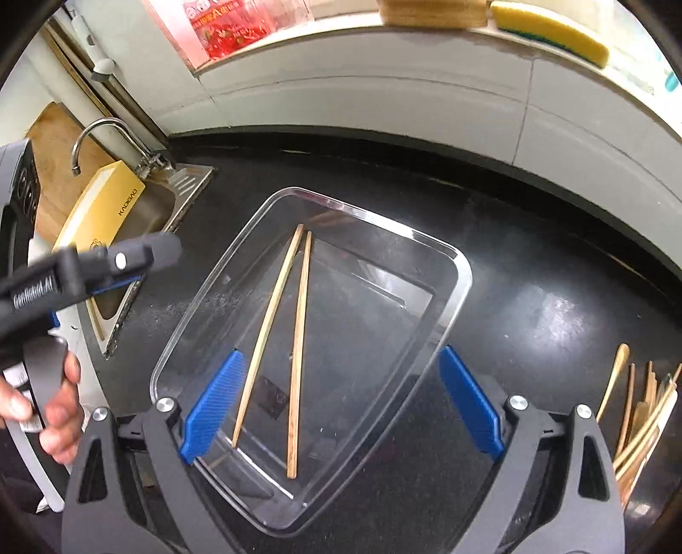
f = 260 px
Query: Depth reading at the point at x=284, y=223, in centimeters? Just the number.
Result: 27.1
Query: Depth to the point at x=475, y=466, please. Report lengths in centimeters. Just the number.
Result: 15.1
Query: Quick one: depth of the point at x=178, y=191, in centimeters? Just the number.
Result: 40.7
Query: please estimate depth for the point at x=289, y=129
Report lengths in centimeters. Just the number.
Result: 32.3
